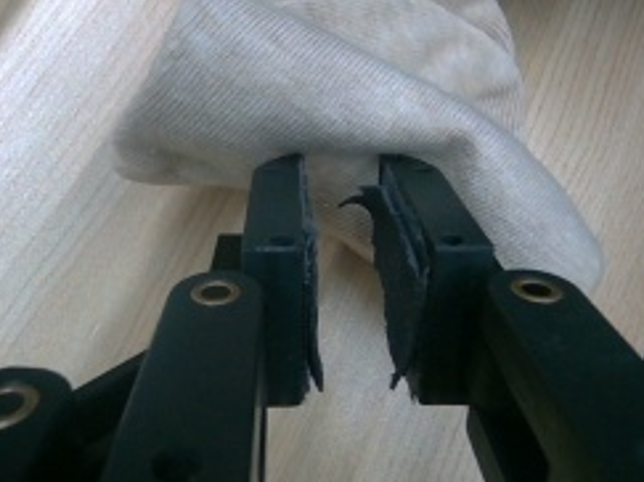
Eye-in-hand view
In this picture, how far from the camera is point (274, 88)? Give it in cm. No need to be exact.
9
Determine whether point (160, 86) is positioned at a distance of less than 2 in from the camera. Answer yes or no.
No.
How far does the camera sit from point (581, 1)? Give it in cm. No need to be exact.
16
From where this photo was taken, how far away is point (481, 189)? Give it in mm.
92
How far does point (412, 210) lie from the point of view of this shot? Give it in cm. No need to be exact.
8
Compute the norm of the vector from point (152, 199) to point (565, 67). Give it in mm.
115
